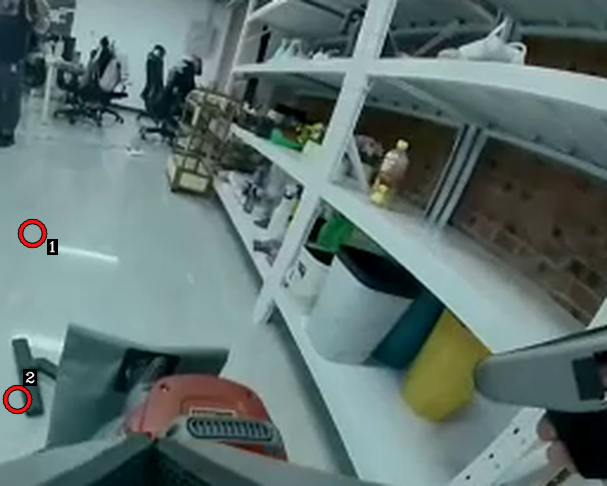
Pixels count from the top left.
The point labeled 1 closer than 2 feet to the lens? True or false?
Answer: False
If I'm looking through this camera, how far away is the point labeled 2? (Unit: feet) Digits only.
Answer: 2
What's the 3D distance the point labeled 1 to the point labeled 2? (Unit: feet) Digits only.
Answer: 3
